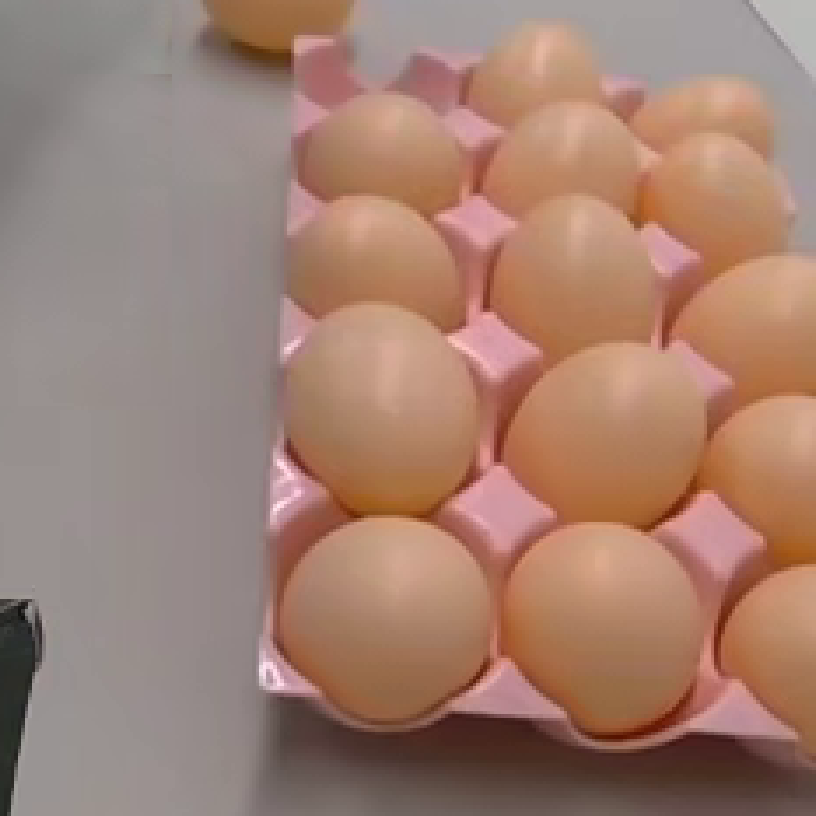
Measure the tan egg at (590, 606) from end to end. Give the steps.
True size: about 4.0 cm
Opposite edges: (531, 547), (682, 698)
Size in the image = sqrt((682 - 531)^2 + (698 - 547)^2) = 214 px
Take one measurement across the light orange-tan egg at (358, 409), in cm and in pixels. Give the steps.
True size: about 4.0 cm
Opposite edges: (285, 409), (478, 409)
Size in the image = 478 - 285 = 193 px
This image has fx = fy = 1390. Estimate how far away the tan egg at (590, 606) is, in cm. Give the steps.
Depth = focal length * true size / size in the image = 1390 * 4.0 / 214 = 26.0 cm
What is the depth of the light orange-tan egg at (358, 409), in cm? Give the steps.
Depth = focal length * true size / size in the image = 1390 * 4.0 / 193 = 28.8 cm
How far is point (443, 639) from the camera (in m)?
0.251
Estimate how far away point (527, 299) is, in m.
0.320
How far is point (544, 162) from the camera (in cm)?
35.0
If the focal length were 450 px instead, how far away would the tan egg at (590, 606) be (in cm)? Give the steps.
Depth = focal length * true size / size in the image = 450 * 4.0 / 214 = 8.4 cm
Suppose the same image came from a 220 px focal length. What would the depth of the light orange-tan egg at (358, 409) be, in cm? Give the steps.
Depth = focal length * true size / size in the image = 220 * 4.0 / 193 = 4.6 cm
